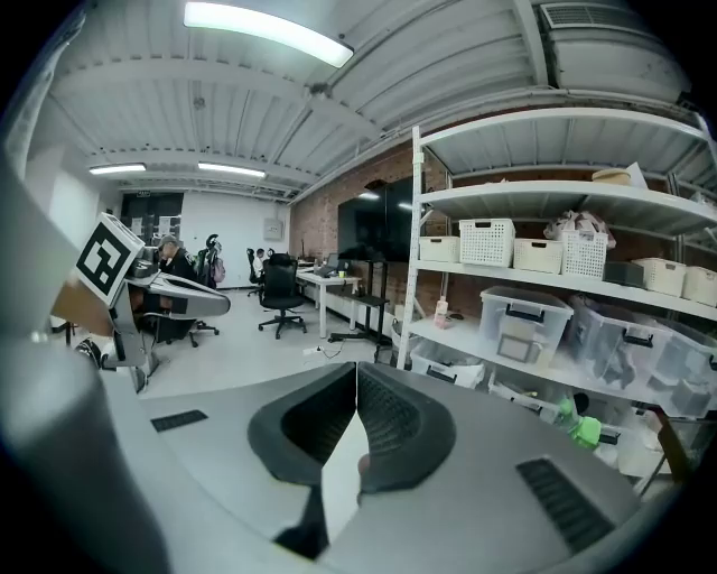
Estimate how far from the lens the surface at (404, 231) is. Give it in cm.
133.2 cm
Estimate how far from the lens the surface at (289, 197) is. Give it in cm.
448.6 cm
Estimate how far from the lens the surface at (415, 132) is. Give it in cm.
93.5 cm
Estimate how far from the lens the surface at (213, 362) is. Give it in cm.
127.7 cm
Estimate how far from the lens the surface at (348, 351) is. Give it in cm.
185.5 cm
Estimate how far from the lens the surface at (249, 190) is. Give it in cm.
372.4 cm
